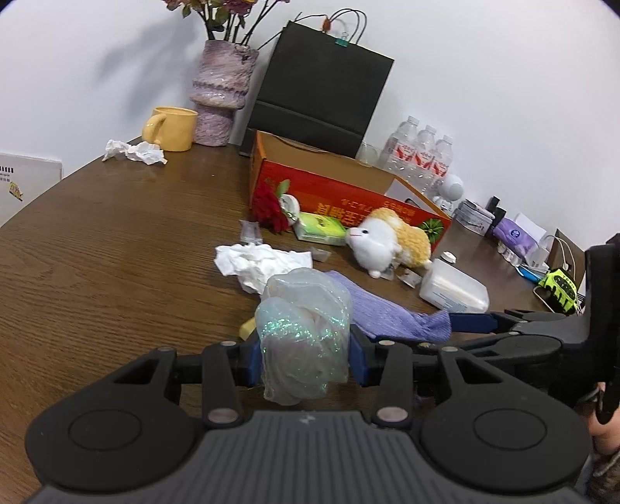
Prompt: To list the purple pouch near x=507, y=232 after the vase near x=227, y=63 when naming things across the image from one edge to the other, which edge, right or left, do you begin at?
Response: Left.

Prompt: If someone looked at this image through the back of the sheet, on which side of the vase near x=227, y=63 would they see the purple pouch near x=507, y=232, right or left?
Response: Left.

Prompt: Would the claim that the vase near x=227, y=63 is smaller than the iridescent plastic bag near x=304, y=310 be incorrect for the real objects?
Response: Yes.

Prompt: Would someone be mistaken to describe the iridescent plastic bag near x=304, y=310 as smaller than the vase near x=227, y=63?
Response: No.

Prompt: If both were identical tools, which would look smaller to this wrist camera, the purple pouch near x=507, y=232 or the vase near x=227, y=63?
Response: The purple pouch.

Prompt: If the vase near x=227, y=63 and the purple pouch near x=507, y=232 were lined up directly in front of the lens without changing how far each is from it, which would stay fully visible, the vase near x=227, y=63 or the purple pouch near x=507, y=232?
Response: The vase.

